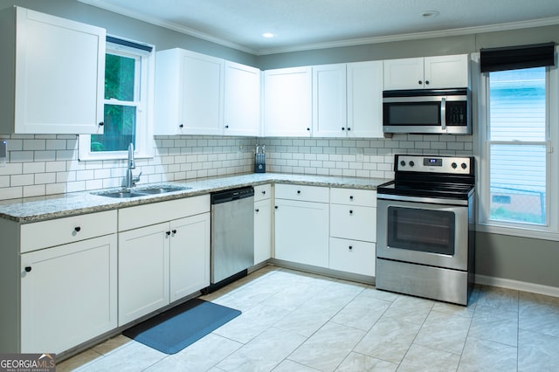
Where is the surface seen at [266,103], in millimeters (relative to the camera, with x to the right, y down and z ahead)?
(-144, -937, 4688)

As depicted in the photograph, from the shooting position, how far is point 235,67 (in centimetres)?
425

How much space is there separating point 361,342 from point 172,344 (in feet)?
4.08

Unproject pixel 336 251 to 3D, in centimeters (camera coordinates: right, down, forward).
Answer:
(55, 64, 398)

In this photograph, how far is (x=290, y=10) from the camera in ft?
11.3

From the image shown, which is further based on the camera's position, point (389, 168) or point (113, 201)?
point (389, 168)

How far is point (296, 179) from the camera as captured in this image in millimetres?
4227

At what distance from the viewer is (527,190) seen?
3736mm

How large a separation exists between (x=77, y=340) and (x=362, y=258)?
243cm

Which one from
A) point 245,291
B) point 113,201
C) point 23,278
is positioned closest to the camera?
point 23,278

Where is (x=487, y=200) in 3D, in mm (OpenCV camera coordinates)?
(1957, 135, 3879)

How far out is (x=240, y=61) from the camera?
15.8 feet

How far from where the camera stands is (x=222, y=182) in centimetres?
395

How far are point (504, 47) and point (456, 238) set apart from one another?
1.77m

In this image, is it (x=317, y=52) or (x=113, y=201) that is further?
(x=317, y=52)

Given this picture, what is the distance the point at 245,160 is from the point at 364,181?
5.18 feet

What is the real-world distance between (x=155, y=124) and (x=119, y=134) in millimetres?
338

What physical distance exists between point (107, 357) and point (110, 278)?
0.48 meters

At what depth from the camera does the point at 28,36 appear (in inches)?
97.2

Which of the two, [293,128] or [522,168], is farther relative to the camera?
[293,128]

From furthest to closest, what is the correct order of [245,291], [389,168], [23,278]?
[389,168]
[245,291]
[23,278]

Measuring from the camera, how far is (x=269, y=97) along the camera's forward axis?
466cm

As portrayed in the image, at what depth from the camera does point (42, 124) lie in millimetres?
2574
